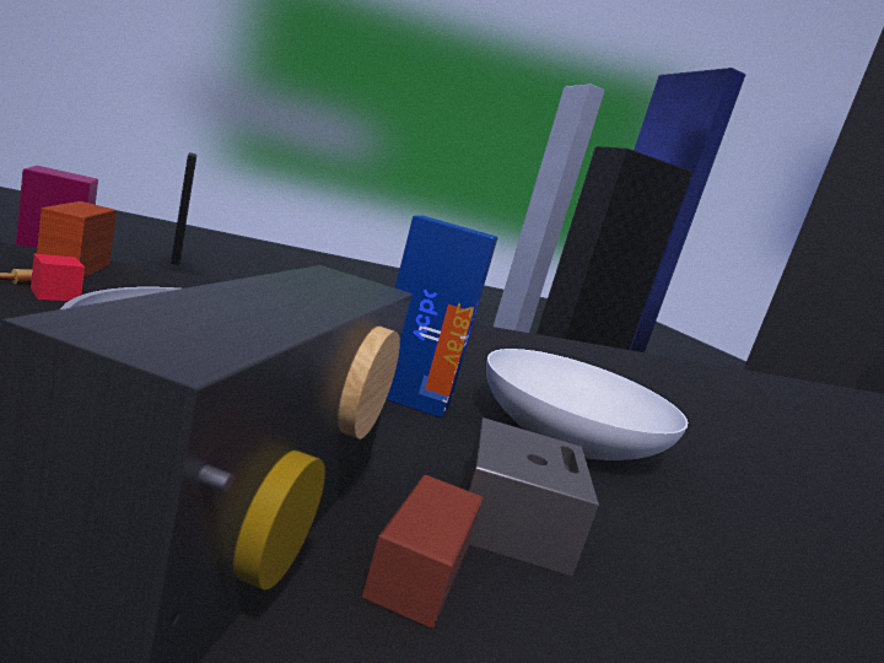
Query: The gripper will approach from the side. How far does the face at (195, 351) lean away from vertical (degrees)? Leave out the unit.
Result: 90
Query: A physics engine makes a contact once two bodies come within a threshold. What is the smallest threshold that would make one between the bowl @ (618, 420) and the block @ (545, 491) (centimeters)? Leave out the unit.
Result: 4.4
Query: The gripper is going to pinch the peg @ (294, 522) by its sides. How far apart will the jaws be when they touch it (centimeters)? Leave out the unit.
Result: 4.4
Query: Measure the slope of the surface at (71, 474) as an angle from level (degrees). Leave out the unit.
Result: 90
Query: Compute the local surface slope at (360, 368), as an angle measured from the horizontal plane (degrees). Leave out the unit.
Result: 61
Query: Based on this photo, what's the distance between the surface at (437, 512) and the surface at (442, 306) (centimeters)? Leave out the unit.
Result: 18.2
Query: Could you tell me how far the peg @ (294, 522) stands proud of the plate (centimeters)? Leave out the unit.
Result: 0.9
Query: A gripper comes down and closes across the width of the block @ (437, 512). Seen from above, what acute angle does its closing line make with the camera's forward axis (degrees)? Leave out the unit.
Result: 74
